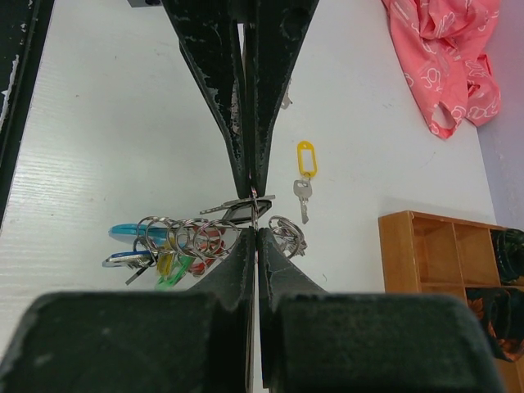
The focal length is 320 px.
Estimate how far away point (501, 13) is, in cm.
63.3
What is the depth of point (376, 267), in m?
0.41
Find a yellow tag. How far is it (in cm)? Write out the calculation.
Location: (304, 147)
Edge pixels: (305, 140), (309, 178)
Size in pixels = sqrt((309 - 305)^2 + (178 - 140)^2) = 38 px
True size: about 5.0 cm
Depth = focal length * true size / size in pixels = 320 * 5.0 / 38 = 42.1 cm
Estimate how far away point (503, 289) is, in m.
0.41
